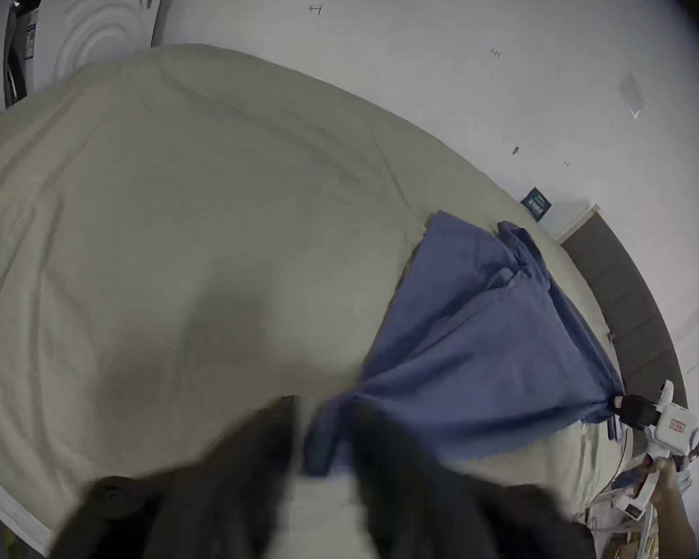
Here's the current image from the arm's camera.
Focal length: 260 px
Tell me if the spot at pixel <334, 213> is farther away than the spot at pixel <360, 96>.
(1) No
(2) Yes
Answer:
1
Tell me if the spot at pixel <296, 72> is farther away than the spot at pixel <396, 203>.
(1) No
(2) Yes
Answer:
2
Tell me if the spot at pixel <410, 147> is farther away than the spot at pixel <443, 132>.
(1) No
(2) Yes
Answer:
1
From the camera, how far is the spot at pixel <483, 129>?
(1) 164.5 cm
(2) 86.5 cm
(3) 45.5 cm
(4) 312.7 cm
Answer:
2
What's the distance between the spot at pixel <396, 203> and the spot at pixel <296, 72>?
(1) 77.3 cm
(2) 45.4 cm
(3) 26.6 cm
Answer:
1
Please estimate how far the spot at pixel <483, 129> lies from the spot at pixel <410, 147>.
(1) 30.3 cm
(2) 59.5 cm
(3) 7.8 cm
(4) 15.4 cm
Answer:
2
